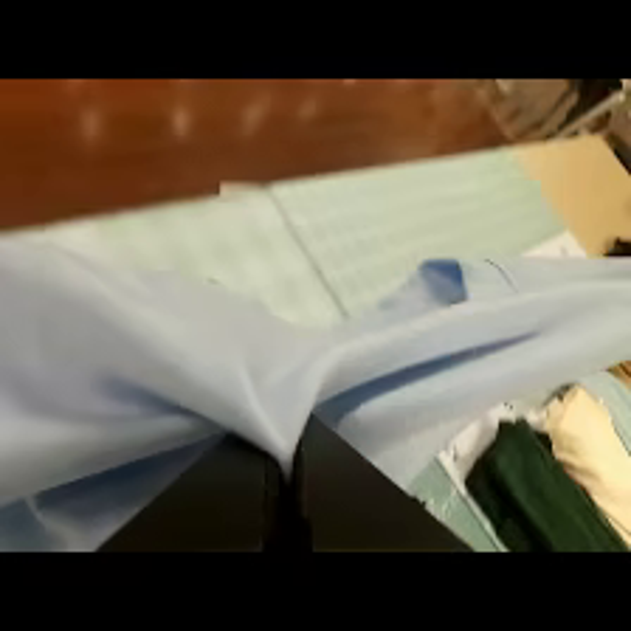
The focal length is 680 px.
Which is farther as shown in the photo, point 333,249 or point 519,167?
point 519,167

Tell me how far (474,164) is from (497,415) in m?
0.762

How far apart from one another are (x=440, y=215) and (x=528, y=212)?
17.07 inches

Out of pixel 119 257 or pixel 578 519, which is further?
pixel 578 519

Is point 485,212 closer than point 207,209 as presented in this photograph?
No

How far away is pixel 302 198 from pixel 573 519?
0.677 meters

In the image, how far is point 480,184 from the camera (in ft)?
5.269

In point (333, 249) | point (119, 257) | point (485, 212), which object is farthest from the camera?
point (485, 212)

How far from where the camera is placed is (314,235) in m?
1.073

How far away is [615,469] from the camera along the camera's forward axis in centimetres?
119.9

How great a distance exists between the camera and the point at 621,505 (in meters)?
1.168

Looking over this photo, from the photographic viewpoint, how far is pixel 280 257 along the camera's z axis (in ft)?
3.237

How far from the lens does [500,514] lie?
997 millimetres

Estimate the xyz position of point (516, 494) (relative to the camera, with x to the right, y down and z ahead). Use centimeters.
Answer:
(33.7, 25.5, 102.4)

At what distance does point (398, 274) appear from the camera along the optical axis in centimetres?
116.7

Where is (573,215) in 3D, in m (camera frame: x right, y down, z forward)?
(0.786, -0.313, 1.906)

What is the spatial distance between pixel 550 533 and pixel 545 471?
0.113m

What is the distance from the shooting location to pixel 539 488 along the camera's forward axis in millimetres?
1070

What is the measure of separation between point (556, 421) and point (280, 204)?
0.620 meters

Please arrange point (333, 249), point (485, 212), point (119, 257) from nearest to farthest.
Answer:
1. point (119, 257)
2. point (333, 249)
3. point (485, 212)

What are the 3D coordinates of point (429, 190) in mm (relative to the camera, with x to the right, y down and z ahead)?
(283, -286, 1416)

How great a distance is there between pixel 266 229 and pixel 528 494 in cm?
57.1

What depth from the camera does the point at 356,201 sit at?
1.209m
